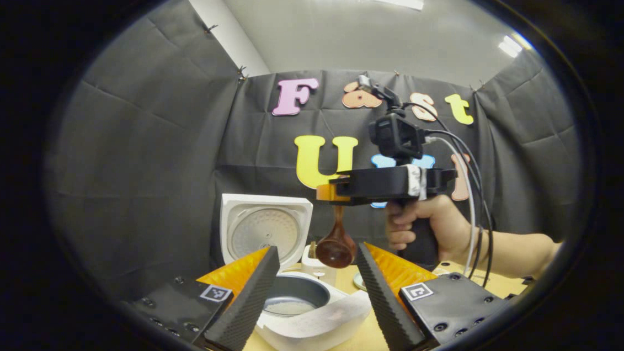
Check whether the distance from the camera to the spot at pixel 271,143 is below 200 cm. Yes
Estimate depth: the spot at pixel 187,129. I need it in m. That's 0.73 m.
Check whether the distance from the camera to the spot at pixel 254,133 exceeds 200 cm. No
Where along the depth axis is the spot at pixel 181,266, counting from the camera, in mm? Estimated at 616 mm.
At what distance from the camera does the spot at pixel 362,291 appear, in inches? It's about 12 in away.
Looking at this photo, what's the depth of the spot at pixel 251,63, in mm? Depth: 1798 mm.
